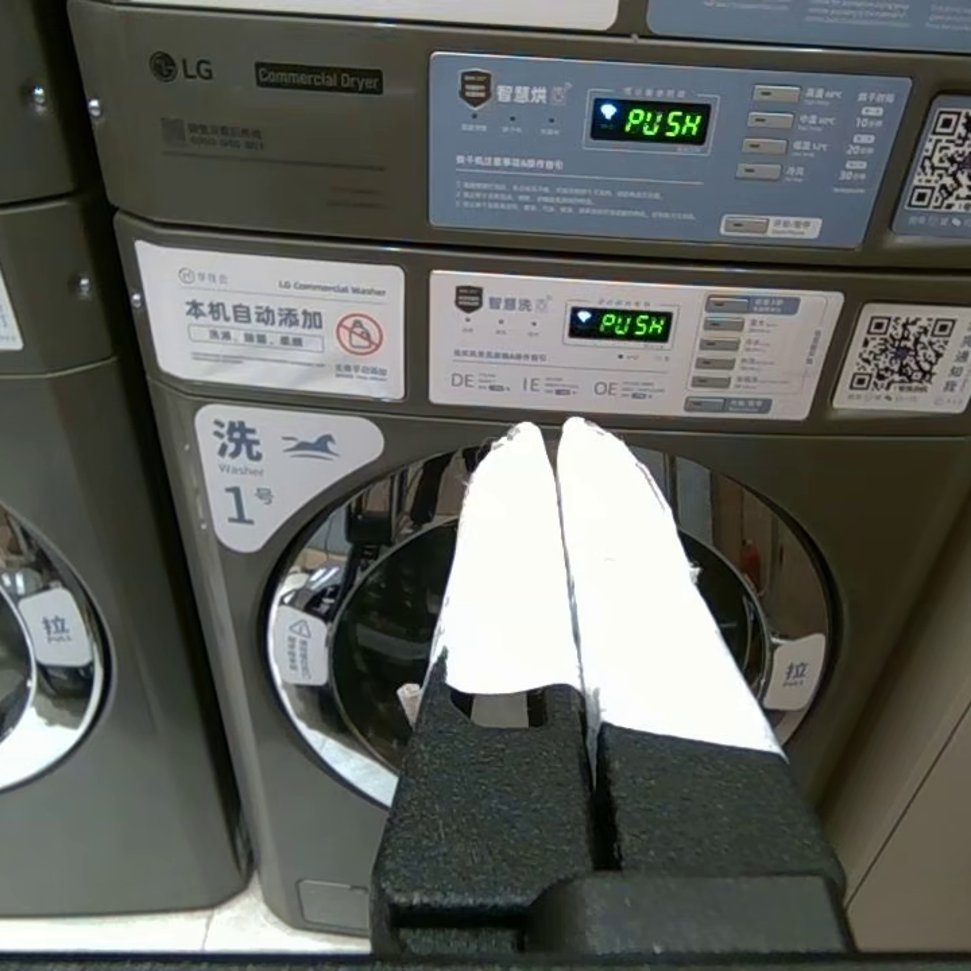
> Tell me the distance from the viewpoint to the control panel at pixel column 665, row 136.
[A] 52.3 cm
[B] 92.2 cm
A
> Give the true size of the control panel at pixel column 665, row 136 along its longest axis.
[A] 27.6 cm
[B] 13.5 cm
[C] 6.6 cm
A
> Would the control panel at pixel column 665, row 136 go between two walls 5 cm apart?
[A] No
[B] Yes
A
